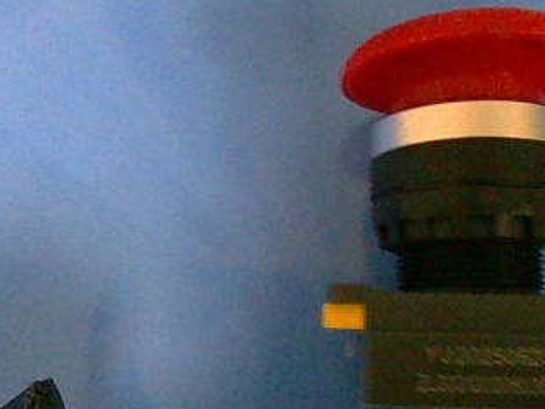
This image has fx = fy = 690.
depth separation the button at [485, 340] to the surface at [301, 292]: 0.038 m.
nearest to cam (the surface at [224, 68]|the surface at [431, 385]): The surface at [431, 385].
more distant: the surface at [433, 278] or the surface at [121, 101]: The surface at [121, 101].
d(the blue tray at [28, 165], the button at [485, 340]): 0.091 m.
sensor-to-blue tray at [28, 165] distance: 0.134 m.
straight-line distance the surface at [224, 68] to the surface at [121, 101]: 0.021 m.
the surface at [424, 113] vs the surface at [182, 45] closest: The surface at [424, 113].
